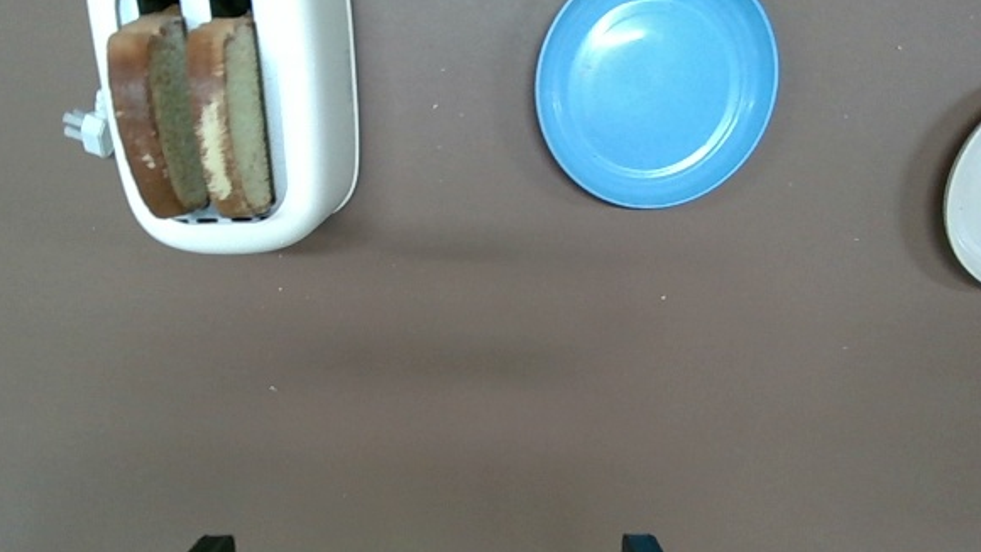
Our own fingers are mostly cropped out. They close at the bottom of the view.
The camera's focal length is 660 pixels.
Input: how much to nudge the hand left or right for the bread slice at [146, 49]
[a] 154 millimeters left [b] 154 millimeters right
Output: [a]
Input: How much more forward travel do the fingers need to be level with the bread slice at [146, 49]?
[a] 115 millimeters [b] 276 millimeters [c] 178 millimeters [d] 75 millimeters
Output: [c]
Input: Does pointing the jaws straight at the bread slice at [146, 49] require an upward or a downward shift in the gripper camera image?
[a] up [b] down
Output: [a]
